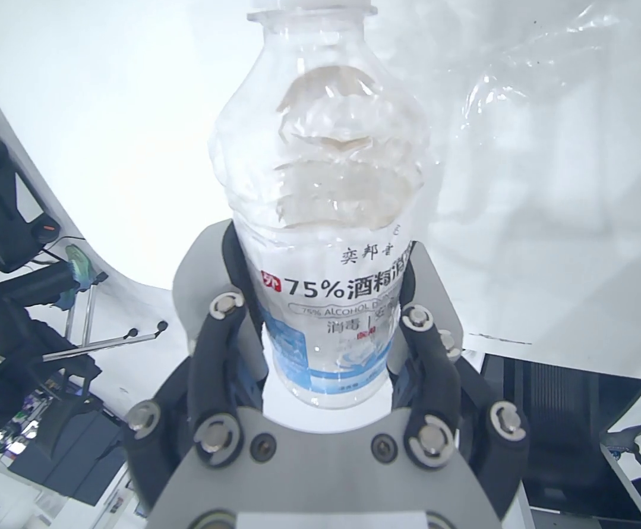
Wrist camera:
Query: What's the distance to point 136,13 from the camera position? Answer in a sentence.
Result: The camera sees point 136,13 at a depth of 11.8 cm.
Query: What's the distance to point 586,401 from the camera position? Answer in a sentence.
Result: The camera sees point 586,401 at a depth of 54.8 cm.
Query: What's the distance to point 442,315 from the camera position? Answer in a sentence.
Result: The camera sees point 442,315 at a depth of 9.7 cm.
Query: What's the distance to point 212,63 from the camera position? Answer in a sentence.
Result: The camera sees point 212,63 at a depth of 12.3 cm.
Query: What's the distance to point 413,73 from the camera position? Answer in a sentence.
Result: The camera sees point 413,73 at a depth of 10.2 cm.
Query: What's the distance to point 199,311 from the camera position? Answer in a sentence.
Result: The camera sees point 199,311 at a depth of 9.8 cm.
